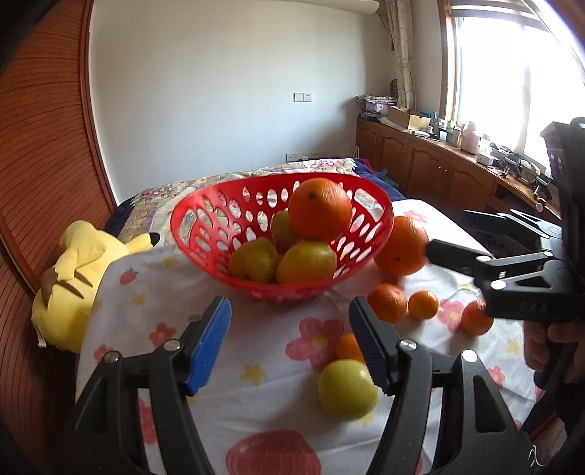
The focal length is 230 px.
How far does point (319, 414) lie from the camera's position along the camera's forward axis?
0.501 ft

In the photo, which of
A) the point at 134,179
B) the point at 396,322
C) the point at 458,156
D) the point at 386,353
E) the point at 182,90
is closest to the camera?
the point at 386,353

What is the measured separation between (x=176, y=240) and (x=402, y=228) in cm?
24.3

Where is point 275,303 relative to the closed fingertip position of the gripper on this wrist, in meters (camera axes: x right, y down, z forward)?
(-0.017, 0.036, 0.124)

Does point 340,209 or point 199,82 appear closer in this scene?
point 340,209

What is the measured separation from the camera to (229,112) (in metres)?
1.662

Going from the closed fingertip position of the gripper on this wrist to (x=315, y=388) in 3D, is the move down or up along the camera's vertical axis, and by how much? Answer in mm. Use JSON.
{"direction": "down", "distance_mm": 99}

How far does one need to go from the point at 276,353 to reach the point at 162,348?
0.515ft

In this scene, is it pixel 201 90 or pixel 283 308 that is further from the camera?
pixel 201 90

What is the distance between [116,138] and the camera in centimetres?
141.5

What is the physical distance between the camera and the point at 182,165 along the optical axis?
1818 mm

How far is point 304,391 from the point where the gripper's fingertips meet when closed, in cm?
10.9

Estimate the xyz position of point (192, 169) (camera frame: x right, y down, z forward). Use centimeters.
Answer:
(-91.0, -67.7, 187.8)

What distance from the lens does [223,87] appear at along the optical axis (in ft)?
4.953

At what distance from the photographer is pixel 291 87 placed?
65.40 inches

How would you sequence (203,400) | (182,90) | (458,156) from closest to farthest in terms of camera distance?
(203,400)
(458,156)
(182,90)

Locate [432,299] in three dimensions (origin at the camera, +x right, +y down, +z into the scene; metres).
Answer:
(0.158, 0.064, 0.209)

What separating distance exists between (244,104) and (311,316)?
1952 millimetres

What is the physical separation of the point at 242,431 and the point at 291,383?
67mm

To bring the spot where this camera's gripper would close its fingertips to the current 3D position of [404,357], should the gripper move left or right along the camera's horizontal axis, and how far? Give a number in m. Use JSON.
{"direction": "right", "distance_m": 0.042}

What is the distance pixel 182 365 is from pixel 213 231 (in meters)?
0.233

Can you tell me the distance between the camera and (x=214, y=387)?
172 mm

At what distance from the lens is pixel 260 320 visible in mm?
236

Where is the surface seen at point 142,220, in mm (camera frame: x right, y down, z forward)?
(-675, -100, 858)

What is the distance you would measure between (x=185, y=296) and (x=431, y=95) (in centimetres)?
221.3

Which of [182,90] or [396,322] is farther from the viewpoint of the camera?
[182,90]

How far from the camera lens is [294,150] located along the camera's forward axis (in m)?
2.053
